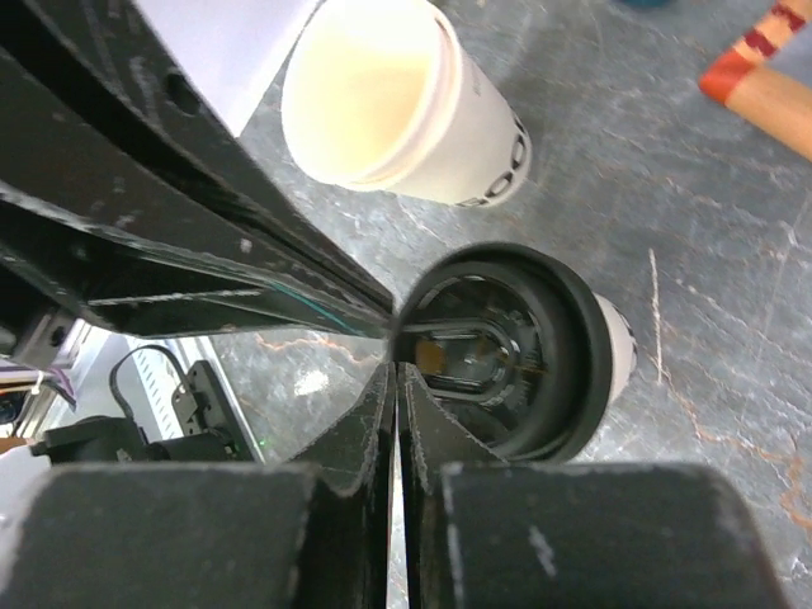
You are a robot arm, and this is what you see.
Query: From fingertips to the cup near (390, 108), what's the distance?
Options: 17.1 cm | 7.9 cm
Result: 17.1 cm
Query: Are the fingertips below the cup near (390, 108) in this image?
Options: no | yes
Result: yes
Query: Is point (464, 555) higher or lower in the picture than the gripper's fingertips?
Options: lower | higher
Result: lower
